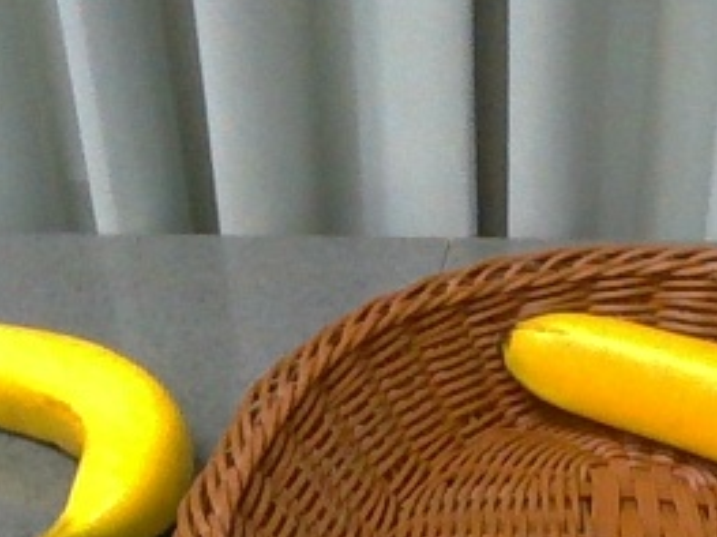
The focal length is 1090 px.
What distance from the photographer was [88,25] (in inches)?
24.71

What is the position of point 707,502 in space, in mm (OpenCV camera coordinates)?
(120, 80, 357)

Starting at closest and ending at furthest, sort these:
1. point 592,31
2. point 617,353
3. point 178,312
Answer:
point 617,353 < point 178,312 < point 592,31

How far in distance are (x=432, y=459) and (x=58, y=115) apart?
39.4cm

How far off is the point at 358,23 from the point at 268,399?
0.338 metres

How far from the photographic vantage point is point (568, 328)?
39.8cm

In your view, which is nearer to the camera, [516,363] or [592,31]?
[516,363]

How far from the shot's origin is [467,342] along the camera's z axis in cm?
41.3

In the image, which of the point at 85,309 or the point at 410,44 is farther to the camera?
the point at 410,44

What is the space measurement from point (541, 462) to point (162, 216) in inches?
14.04

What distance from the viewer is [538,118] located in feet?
2.009

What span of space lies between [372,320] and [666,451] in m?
0.119

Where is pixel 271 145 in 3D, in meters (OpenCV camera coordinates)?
(-0.048, -0.068, 0.648)

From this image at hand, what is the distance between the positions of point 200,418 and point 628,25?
0.323 m

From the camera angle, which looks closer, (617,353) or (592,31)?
(617,353)

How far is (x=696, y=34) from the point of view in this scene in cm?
59.6

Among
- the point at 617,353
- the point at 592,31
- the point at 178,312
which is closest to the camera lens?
the point at 617,353

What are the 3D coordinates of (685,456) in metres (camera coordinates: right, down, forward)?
(0.120, 0.068, 0.383)

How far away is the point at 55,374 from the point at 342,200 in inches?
11.17

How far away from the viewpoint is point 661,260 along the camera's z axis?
1.376 feet

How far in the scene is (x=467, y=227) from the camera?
0.646 meters

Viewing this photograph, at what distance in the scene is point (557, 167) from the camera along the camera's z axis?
628 mm

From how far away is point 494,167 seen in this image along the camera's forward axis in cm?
64.5
